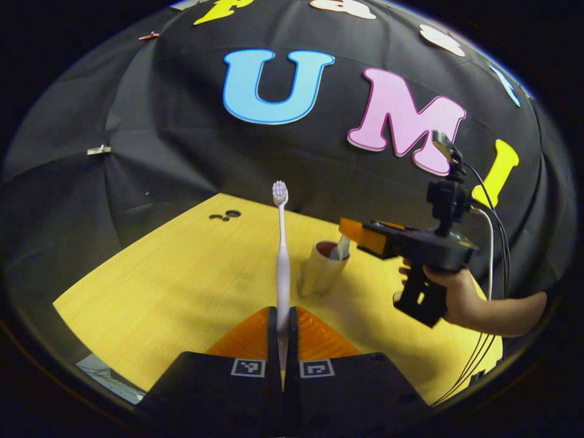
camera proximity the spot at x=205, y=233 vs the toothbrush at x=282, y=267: the toothbrush at x=282, y=267
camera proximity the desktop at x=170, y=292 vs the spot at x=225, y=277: the desktop at x=170, y=292
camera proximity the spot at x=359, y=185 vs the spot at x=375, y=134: the spot at x=375, y=134
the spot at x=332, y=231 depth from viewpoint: 65 cm
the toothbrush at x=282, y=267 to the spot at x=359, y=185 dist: 51 cm
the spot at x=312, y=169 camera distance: 58 cm
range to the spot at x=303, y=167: 58 cm
